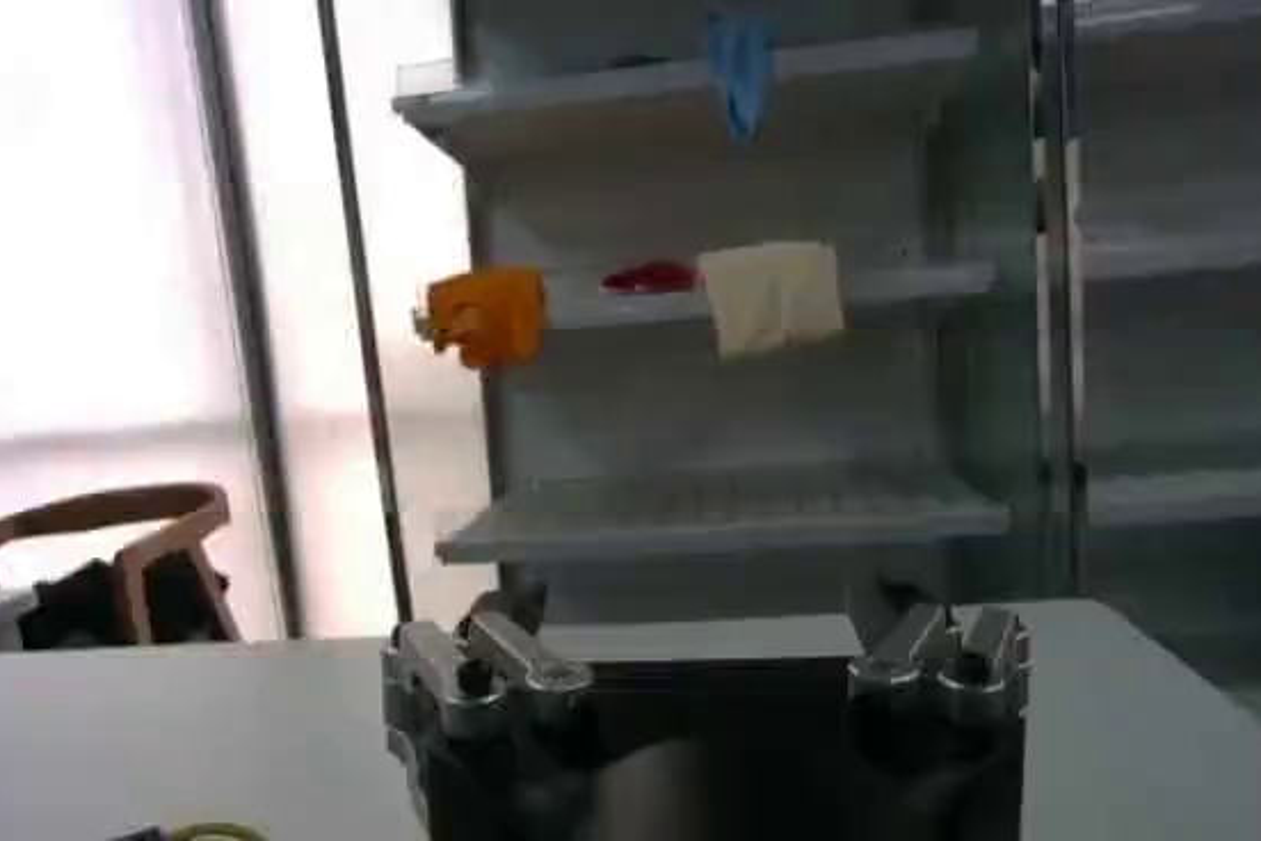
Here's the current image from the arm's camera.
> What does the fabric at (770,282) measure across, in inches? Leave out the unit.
7.4
